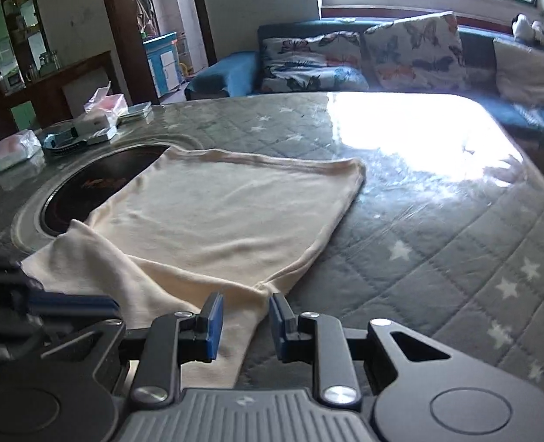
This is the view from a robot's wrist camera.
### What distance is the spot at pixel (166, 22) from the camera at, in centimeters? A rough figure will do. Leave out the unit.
369

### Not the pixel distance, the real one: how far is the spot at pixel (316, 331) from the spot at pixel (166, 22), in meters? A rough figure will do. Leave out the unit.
4.77

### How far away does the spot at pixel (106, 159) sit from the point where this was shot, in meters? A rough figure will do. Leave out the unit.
0.51

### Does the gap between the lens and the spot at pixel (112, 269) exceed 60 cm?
no

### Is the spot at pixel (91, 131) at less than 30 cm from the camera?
no

